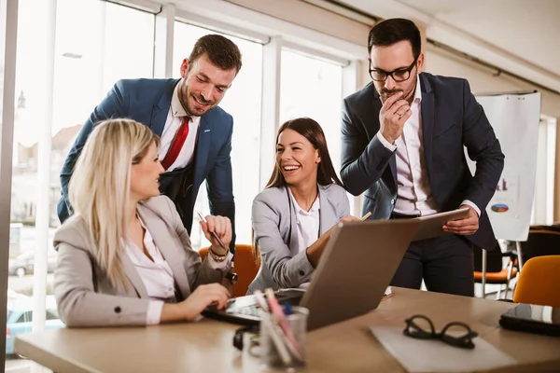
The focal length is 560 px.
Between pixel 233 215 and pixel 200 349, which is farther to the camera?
pixel 233 215

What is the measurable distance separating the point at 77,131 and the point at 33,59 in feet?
1.52

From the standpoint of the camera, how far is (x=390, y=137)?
203 centimetres

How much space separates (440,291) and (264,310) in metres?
1.27

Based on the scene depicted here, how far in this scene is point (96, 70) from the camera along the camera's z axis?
3.36 metres

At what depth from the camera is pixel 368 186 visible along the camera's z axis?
7.35 ft

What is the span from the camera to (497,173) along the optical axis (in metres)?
2.20

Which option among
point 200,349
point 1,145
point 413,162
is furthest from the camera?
point 1,145

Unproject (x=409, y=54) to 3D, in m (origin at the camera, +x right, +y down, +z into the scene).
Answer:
(0.48, -0.49, 2.11)

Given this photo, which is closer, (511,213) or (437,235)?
(437,235)

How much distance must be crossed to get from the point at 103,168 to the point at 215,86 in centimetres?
84

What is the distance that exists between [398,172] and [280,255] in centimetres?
66

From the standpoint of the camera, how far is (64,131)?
125 inches

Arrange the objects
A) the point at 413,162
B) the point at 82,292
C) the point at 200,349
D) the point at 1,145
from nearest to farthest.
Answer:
the point at 200,349, the point at 82,292, the point at 413,162, the point at 1,145

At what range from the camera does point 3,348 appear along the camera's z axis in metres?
2.78

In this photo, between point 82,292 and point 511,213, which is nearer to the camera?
point 82,292

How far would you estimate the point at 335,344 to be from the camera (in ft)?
3.74

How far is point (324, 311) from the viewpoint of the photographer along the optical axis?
1.23m

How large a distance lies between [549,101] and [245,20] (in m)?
6.90

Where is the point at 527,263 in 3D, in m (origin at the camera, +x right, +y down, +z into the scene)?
(0.90, 0.28, 2.05)

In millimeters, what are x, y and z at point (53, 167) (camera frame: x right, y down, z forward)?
(-1242, -105, 3096)

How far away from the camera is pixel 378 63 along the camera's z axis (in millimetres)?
2121

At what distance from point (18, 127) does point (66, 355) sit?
221cm
